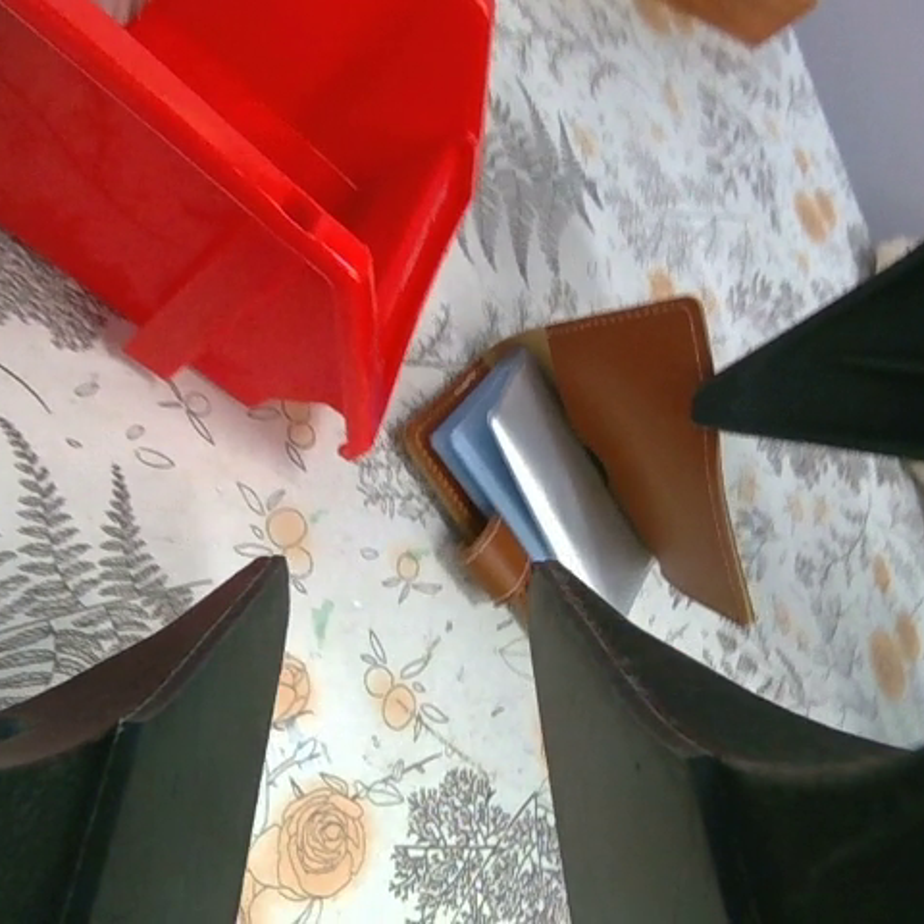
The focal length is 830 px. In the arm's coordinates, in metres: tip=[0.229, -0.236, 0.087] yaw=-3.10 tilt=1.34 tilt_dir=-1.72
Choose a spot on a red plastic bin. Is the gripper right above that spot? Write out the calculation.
Red plastic bin: pixel (222, 153)
Where the gripper would land: (209, 643)
Error right in the image ≈ -0.044 m
Error up in the image ≈ 0.072 m
Image right, in the arm's axes = (cos(yaw), sin(yaw)) = (cos(-3.10), sin(-3.10)) = (-0.999, -0.042)
Image up, in the arm's axes = (-sin(yaw), cos(yaw)) = (0.042, -0.999)
Move = error right × image right + error up × image up = -0.044 × (-0.999, -0.042) + 0.072 × (0.042, -0.999) = (0.047, -0.070) m
New position = tip + move = (0.229, -0.236) + (0.047, -0.070) = (0.276, -0.306) m
Distance to move = √(0.047² + (-0.070)²) = 0.084 m
Lined up (within 0.02 m)? 0.084 ≥ 0.02, so no
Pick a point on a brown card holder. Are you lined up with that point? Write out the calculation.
Brown card holder: pixel (624, 360)
Where the gripper would land: (209, 643)
Error right in the image ≈ 0.100 m
Error up in the image ≈ 0.091 m
Image right, in the arm's axes = (cos(yaw), sin(yaw)) = (cos(-3.10), sin(-3.10)) = (-0.999, -0.042)
Image up, in the arm's axes = (-sin(yaw), cos(yaw)) = (0.042, -0.999)
Move = error right × image right + error up × image up = 0.100 × (-0.999, -0.042) + 0.091 × (0.042, -0.999) = (-0.096, -0.095) m
New position = tip + move = (0.229, -0.236) + (-0.096, -0.095) = (0.133, -0.331) m
Distance to move = √((-0.096)² + (-0.095)²) = 0.135 m
Lined up (within 0.02 m)? 0.135 ≥ 0.02, so no
